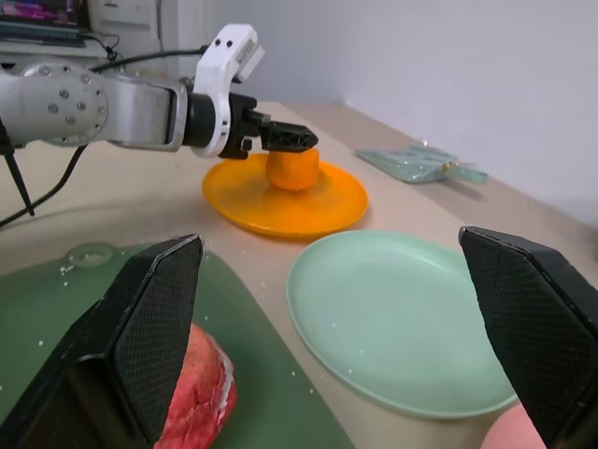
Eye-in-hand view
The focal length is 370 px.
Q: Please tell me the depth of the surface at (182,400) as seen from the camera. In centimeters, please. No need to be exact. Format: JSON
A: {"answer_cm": 16}
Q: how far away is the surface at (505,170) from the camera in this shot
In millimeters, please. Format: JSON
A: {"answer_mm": 582}
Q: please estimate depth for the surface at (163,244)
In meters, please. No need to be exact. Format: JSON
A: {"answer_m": 0.08}
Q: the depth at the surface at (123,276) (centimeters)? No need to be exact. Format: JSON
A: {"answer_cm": 7}
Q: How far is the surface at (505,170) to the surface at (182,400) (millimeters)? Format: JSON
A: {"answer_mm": 594}
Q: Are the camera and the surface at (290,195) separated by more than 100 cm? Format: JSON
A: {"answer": false}
